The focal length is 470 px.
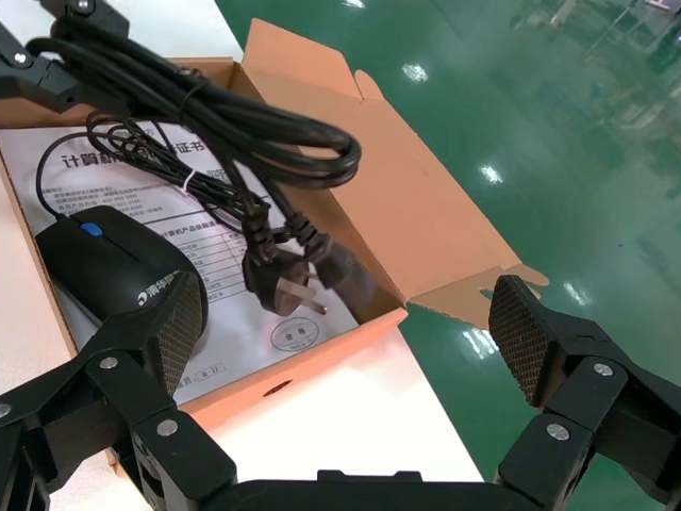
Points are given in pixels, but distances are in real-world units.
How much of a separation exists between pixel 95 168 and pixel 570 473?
0.32m

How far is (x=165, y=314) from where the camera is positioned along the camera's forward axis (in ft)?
0.38

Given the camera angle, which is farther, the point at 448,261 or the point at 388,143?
the point at 388,143

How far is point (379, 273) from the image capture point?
30.2cm

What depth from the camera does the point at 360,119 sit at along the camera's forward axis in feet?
1.40

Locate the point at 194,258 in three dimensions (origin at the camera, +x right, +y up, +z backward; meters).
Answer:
(-0.096, -0.002, -0.299)

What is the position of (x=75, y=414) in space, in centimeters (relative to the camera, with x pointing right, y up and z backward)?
(-5.3, -3.2, -8.9)

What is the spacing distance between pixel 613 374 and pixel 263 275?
0.588ft

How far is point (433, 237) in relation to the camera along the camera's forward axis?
1.213 ft

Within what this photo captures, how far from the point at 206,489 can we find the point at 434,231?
12.97 inches

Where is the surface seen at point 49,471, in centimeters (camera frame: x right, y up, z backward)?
(-5.8, -4.3, -8.9)

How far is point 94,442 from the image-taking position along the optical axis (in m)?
0.10

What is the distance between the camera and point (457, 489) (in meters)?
0.07

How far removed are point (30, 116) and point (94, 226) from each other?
103mm

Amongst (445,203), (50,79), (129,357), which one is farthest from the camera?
(445,203)

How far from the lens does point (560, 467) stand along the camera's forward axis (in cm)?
7.4

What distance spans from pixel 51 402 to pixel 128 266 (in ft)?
0.57

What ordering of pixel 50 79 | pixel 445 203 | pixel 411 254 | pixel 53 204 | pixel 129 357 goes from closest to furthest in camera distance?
1. pixel 129 357
2. pixel 50 79
3. pixel 53 204
4. pixel 411 254
5. pixel 445 203

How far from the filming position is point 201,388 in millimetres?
257

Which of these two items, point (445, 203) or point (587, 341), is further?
point (445, 203)

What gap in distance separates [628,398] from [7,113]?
35.2 cm

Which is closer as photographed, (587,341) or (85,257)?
(587,341)

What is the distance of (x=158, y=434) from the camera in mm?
77
